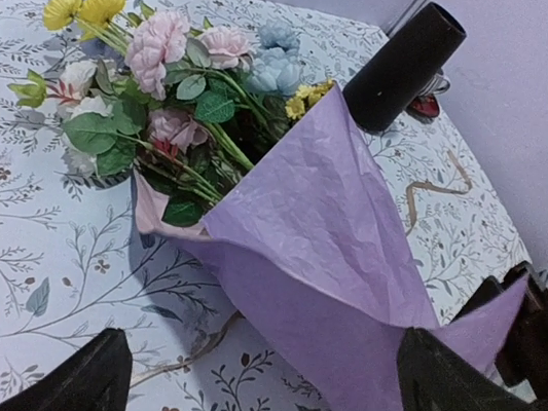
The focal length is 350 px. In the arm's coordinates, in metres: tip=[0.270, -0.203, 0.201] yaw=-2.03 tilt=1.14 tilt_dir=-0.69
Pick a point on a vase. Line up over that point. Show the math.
Vase: at (406, 64)
Spot straight below the gripper: (156, 373)
Error right in the image ~ 0.244 m
Error up in the image ~ 0.370 m
Image right, in the arm's axes = (cos(yaw), sin(yaw)) = (cos(-2.03), sin(-2.03)) = (-0.443, -0.896)
Image up, in the arm's axes = (-sin(yaw), cos(yaw)) = (0.896, -0.443)
Move = error right * image right + error up * image up = 0.244 * (-0.443, -0.896) + 0.370 * (0.896, -0.443) = (0.223, -0.383) m
Goal = tip + move = (0.270, -0.203) + (0.223, -0.383) = (0.493, -0.586) m
Distance to move = sqrt(0.223**2 + (-0.383)**2) = 0.443 m
Already lined up (within 0.02 m)? 0.443 >= 0.02, so no
